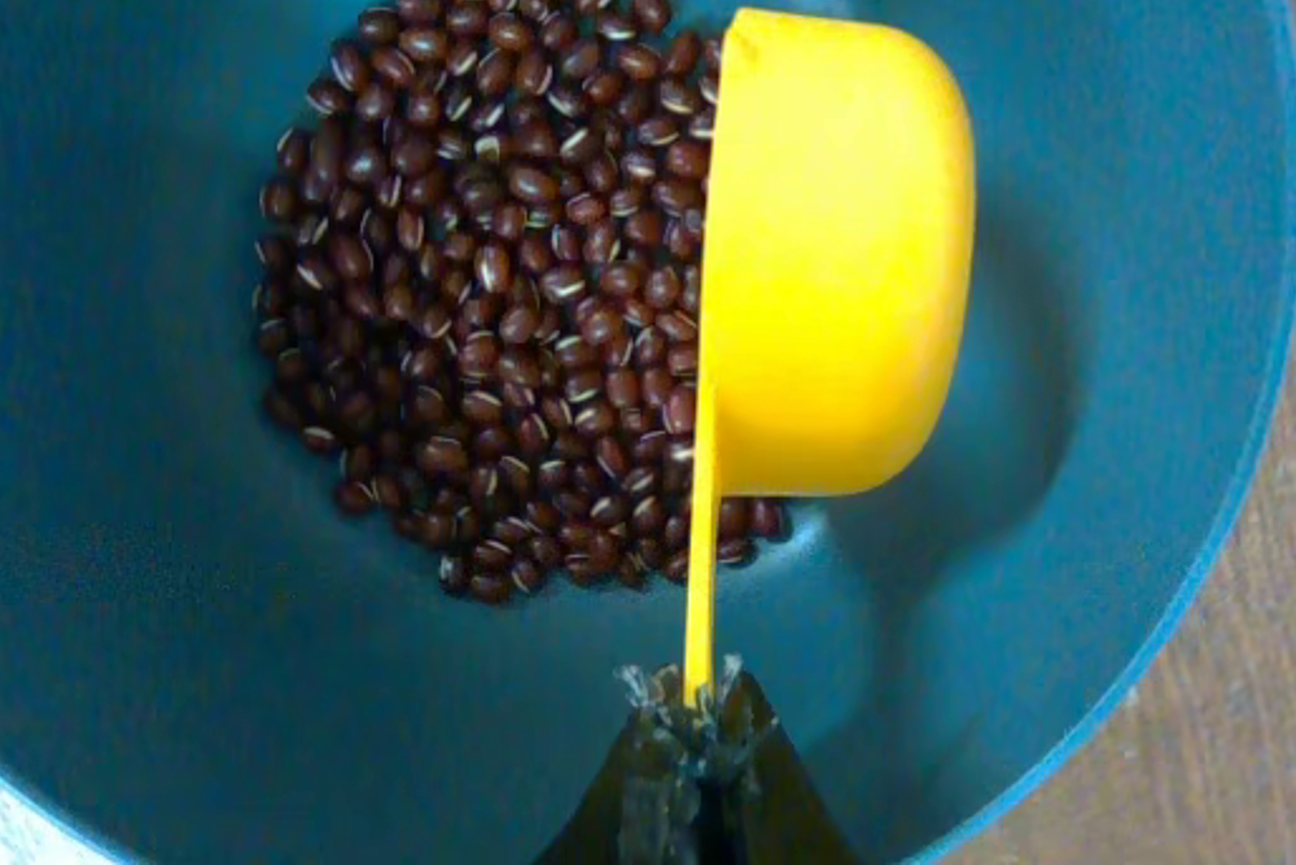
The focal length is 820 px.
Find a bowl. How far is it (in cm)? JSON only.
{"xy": [202, 661], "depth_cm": 11.7}
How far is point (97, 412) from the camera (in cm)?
12.0
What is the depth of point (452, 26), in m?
0.139
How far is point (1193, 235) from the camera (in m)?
0.098
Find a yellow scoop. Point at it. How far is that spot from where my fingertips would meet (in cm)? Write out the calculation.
Where the fingertips would meet: at (712, 710), depth ≈ 9.5 cm
Yellow scoop: at (840, 162), depth ≈ 9.7 cm
Ahead = object depth - fingertip depth = 9.7 - 9.5 = 0.2 cm
Right of the fingertips ≈ 1.5 cm
Down from the fingertips ≈ -6.4 cm
Distance = √(ahead² + right² + down²) = √(0.2² + 1.5² + (-6.4)²) = 6.6 cm
